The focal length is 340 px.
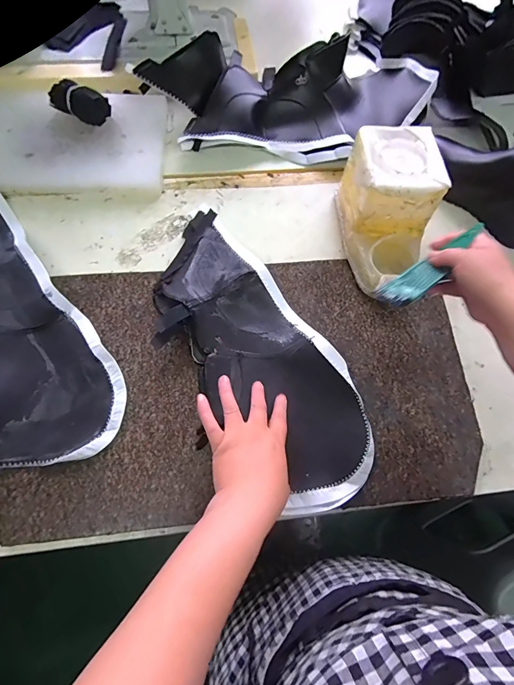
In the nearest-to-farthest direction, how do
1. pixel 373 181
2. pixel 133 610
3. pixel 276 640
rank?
pixel 133 610, pixel 276 640, pixel 373 181

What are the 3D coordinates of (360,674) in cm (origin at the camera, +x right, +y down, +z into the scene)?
(6.3, 20.1, 20.8)

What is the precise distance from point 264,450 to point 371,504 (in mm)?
188

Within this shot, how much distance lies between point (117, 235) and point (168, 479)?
1.217 feet

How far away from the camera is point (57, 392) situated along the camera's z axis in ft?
1.45

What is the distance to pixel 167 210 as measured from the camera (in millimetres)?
550

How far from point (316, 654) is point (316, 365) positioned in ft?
0.95

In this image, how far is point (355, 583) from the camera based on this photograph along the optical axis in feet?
1.12

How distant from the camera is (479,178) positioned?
0.53 meters

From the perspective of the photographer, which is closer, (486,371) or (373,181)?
(373,181)

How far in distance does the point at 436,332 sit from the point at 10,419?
1.900ft

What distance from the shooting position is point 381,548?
1.03m

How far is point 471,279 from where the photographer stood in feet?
1.20

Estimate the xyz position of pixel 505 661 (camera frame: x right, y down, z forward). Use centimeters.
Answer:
(13.1, 16.7, 18.0)

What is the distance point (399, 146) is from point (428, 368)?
0.30 m

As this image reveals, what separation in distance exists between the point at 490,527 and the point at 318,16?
5.020 feet

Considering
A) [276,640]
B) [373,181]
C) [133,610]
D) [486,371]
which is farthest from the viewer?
[486,371]

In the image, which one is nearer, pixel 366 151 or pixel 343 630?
pixel 343 630

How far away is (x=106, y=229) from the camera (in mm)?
537

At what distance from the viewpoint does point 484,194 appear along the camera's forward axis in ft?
1.76

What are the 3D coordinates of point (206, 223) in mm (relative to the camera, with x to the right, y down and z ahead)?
(-79, -184, 533)

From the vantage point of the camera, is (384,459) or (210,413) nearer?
(210,413)

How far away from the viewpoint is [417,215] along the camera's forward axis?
1.533 ft
